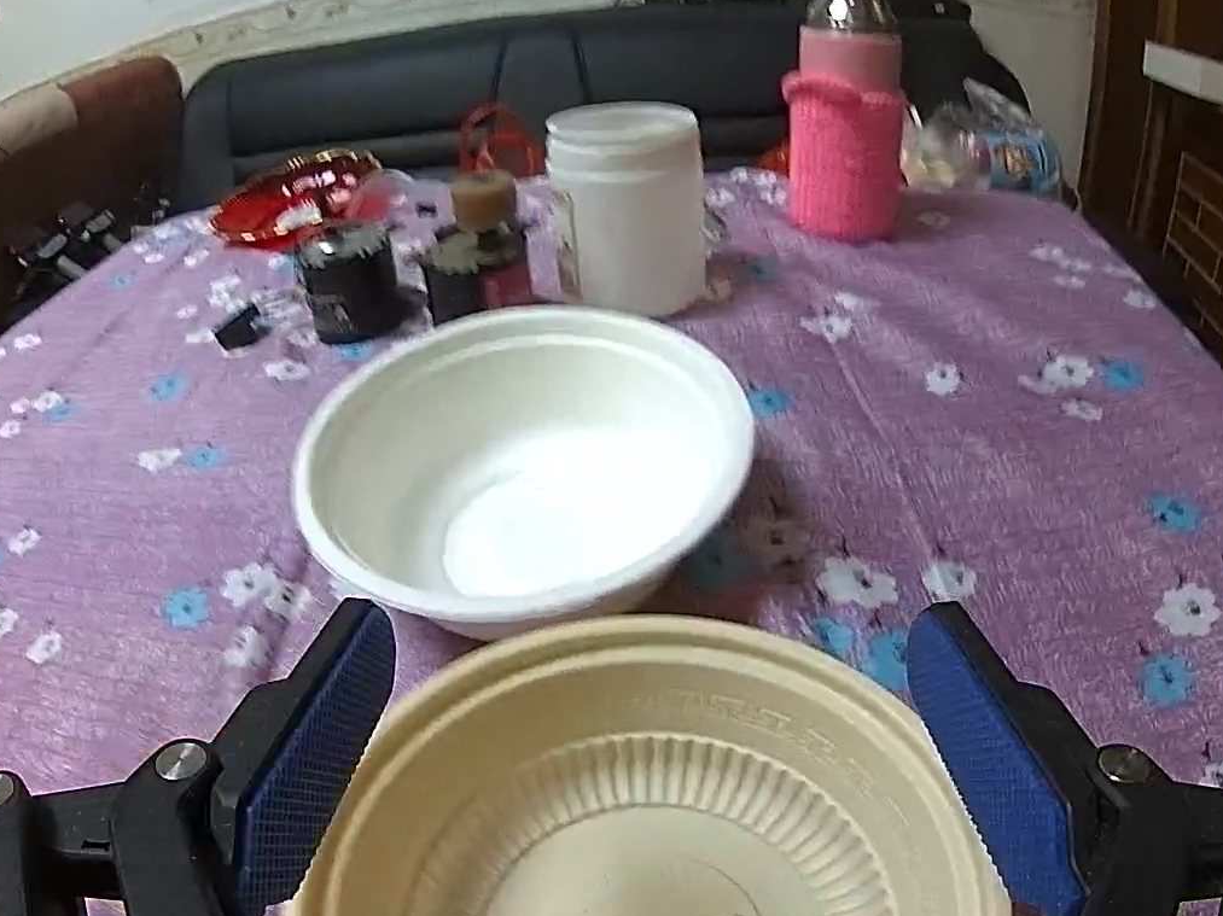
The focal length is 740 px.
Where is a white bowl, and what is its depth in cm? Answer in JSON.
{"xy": [529, 466], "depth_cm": 29.5}
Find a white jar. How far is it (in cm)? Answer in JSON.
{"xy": [623, 167], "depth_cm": 36.1}
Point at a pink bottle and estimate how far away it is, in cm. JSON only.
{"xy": [844, 95], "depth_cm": 43.2}
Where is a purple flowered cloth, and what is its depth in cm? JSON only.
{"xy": [985, 423], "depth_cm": 31.0}
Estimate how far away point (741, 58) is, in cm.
132.5
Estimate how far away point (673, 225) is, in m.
0.386
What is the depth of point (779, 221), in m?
0.523
